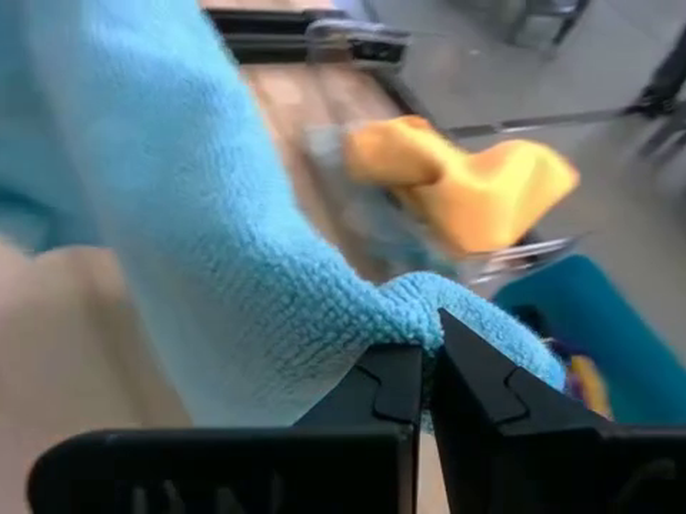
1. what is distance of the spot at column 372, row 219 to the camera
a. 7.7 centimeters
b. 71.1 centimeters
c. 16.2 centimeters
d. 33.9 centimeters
d
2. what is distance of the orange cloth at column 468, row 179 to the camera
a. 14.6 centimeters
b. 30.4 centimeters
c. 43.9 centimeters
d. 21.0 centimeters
b
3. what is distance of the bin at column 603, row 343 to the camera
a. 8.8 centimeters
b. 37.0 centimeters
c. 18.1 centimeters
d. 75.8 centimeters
b
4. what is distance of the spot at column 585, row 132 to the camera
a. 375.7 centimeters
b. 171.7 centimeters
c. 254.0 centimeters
c
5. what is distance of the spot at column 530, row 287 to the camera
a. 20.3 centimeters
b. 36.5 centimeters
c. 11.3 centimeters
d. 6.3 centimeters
b
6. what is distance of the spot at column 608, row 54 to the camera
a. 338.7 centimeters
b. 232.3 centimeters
a
